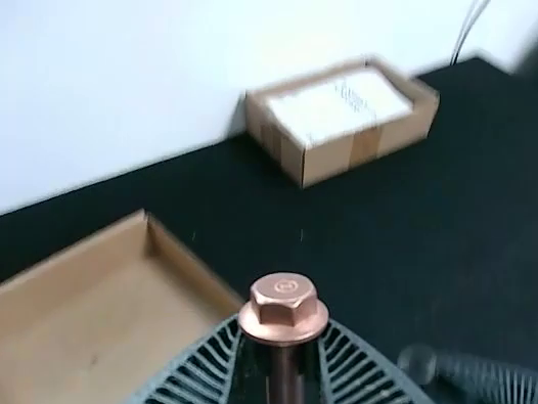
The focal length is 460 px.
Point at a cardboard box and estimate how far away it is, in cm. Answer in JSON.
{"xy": [314, 164], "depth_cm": 45.8}
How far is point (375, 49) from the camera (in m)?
0.537
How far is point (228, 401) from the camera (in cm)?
9.2
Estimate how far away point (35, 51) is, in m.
0.340
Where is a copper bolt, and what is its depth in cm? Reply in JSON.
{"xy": [284, 316], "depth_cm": 10.5}
